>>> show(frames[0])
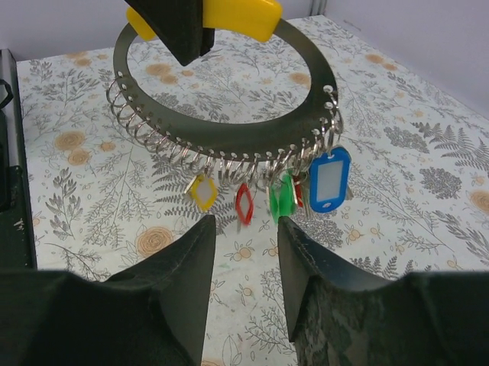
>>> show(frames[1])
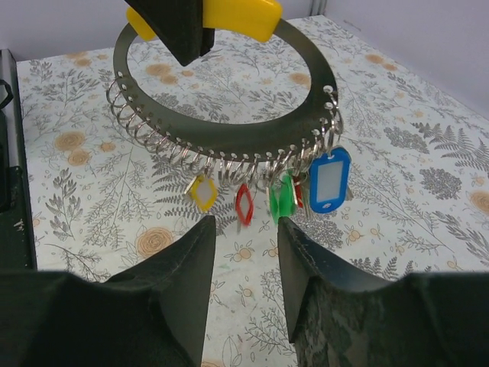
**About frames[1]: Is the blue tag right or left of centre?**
right

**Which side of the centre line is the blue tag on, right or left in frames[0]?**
right

